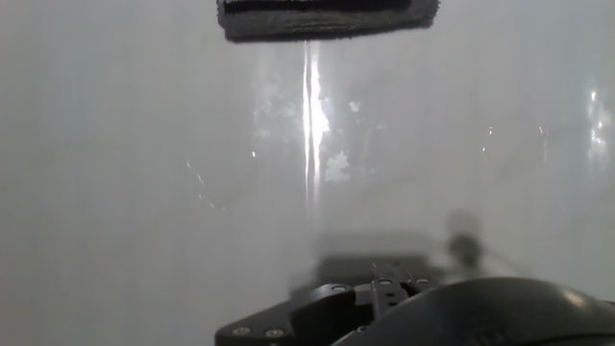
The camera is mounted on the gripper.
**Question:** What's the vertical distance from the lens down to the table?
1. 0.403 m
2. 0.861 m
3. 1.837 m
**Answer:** 1

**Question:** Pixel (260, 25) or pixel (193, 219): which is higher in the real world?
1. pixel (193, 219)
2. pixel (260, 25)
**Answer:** 2

